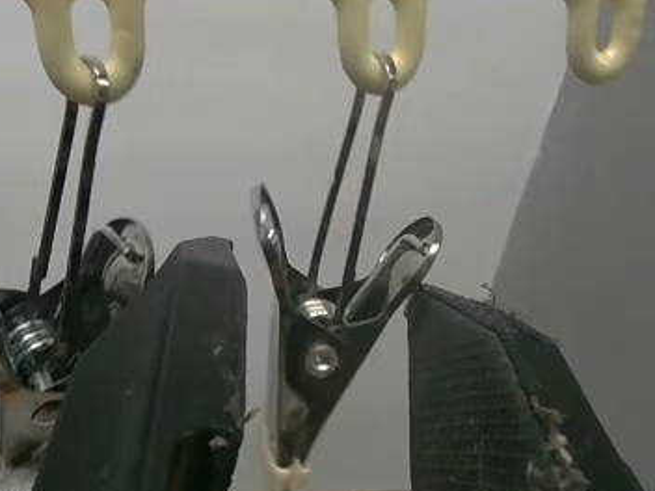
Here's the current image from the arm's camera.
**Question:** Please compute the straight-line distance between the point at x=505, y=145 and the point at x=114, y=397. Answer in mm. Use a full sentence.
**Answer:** Measured point to point, the point at x=505, y=145 and the point at x=114, y=397 are 734 millimeters apart.

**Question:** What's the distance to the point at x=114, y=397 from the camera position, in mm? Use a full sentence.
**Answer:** Seen from the camera, the point at x=114, y=397 lies at a depth of 67 millimeters.

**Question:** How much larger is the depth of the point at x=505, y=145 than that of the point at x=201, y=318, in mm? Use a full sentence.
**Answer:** Measured from the camera, the point at x=505, y=145 sits behind the point at x=201, y=318 by 687 millimeters.

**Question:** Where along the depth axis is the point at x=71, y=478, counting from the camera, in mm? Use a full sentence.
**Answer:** The z-distance from the camera to the point at x=71, y=478 is 61 millimeters.

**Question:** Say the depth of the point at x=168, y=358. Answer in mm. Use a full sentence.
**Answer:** Looking through the camera, the point at x=168, y=358 is about 71 millimeters away.

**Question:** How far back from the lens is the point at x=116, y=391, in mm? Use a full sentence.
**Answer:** The point at x=116, y=391 has a depth from the camera of 67 millimeters.

